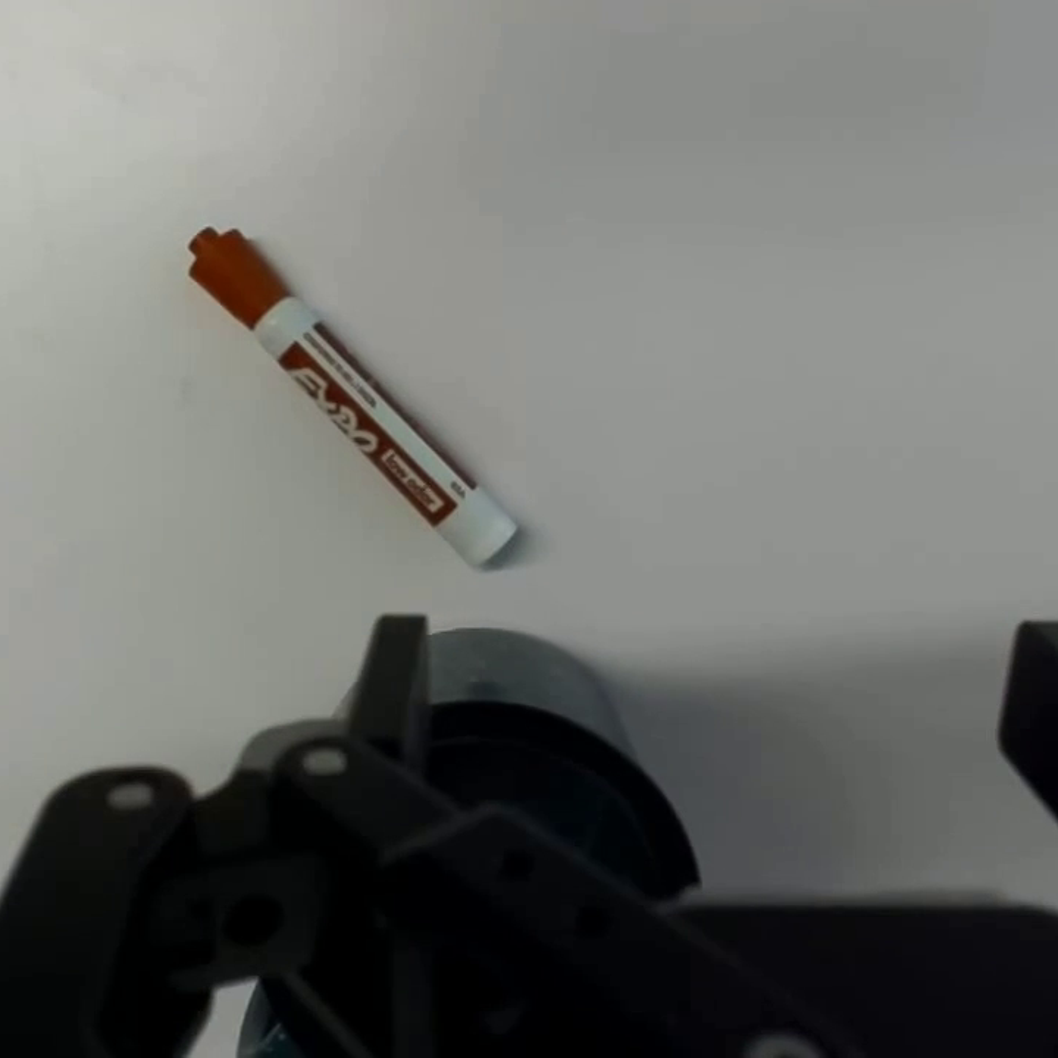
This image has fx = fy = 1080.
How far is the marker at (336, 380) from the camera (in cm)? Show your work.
True size ≈ 12.2 cm
Edges: (197, 236), (499, 548)
Size in pixels = sqrt((499 - 197)^2 + (548 - 236)^2) = 434 px
Distance from the camera = focal length * true size / size in pixels = 1080 * 12.2 / 434 = 30.4 cm
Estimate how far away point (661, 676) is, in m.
0.33
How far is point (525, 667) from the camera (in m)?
0.28
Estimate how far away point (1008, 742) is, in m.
0.16
